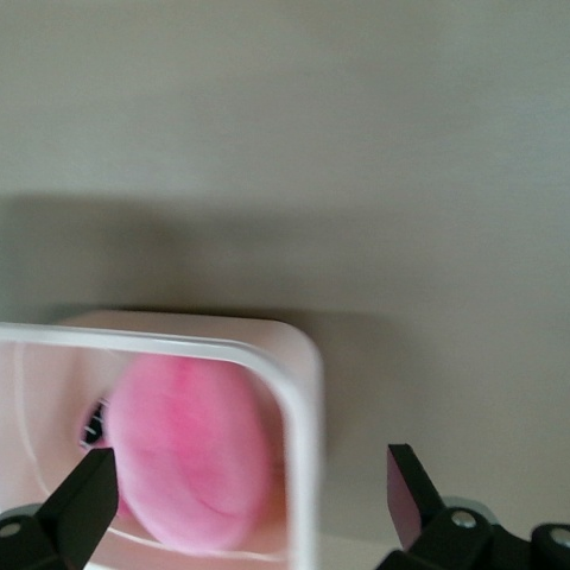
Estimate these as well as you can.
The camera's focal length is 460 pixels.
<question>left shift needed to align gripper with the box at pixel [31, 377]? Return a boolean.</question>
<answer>true</answer>
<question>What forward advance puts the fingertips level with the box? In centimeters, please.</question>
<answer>29.5 cm</answer>
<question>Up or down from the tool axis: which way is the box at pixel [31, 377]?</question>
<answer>down</answer>
